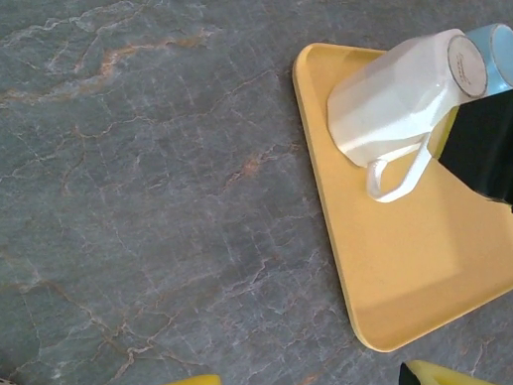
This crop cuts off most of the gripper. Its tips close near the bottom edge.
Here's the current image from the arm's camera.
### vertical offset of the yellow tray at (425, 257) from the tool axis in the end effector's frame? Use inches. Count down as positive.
4.4

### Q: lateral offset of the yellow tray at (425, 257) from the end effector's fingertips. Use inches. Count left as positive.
-4.5

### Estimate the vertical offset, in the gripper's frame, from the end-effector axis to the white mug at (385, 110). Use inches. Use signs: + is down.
-1.2

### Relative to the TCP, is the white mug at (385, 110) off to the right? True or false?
True

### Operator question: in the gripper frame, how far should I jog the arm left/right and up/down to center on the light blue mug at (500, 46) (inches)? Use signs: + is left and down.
(-6.1, -3.0)

